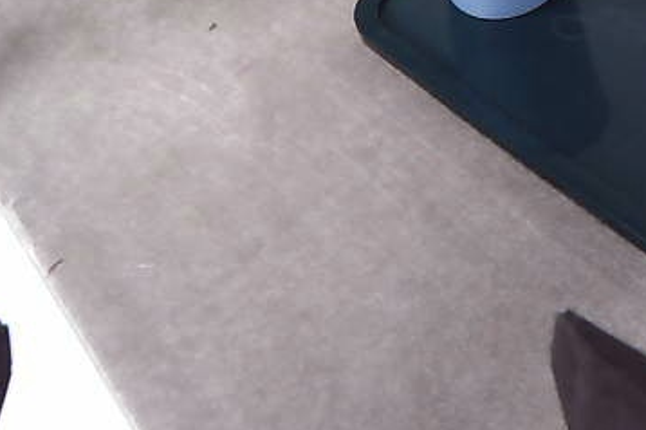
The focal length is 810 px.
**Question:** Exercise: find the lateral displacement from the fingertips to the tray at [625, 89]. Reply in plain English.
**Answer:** Lining my fingers up with the tray takes a sideways move of 143 mm right.

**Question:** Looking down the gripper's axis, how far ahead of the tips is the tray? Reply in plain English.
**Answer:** For the fingertips to be even with the tray, the arm must advance 223 mm.

